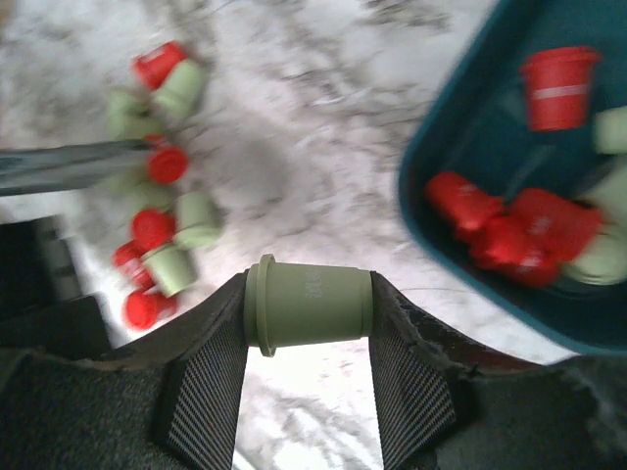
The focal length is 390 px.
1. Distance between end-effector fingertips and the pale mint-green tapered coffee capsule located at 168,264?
Looks like 221 mm.
